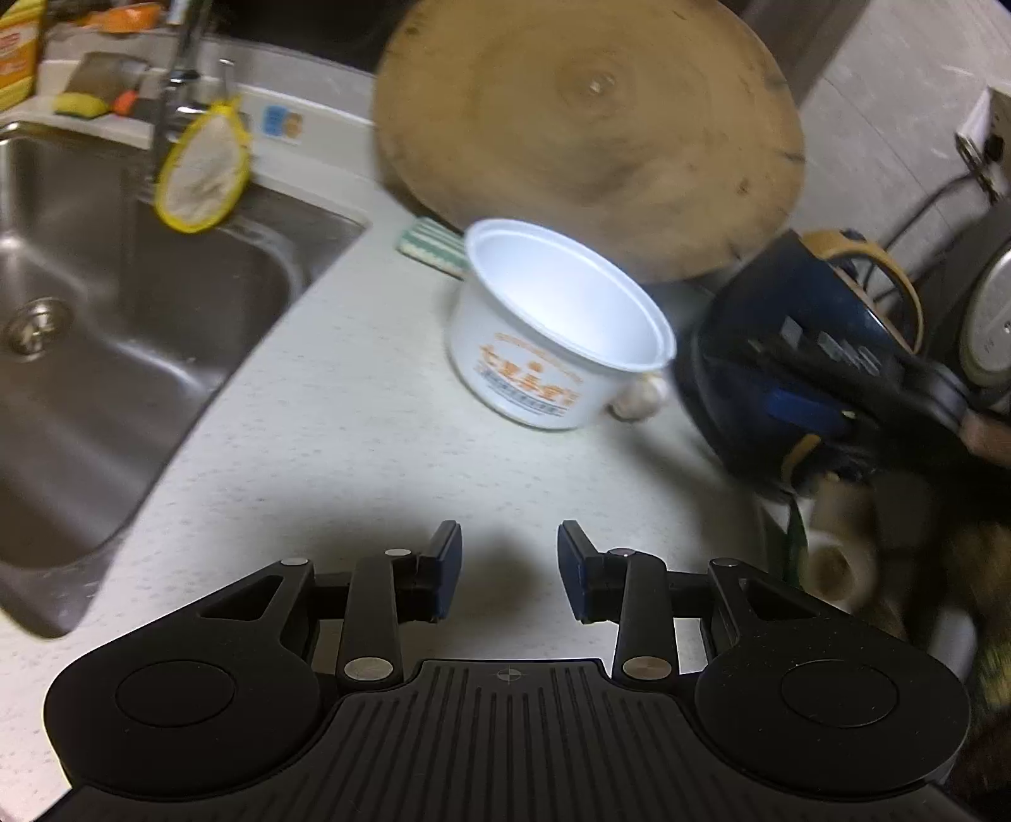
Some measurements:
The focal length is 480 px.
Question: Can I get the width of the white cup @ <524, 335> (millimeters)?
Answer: 111 millimeters wide.

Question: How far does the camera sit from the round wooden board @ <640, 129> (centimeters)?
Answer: Approximately 34.1 centimeters.

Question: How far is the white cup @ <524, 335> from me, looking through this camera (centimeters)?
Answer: It's 24.2 centimeters away.

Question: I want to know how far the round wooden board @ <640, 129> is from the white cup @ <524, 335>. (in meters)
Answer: The distance is about 0.251 meters.

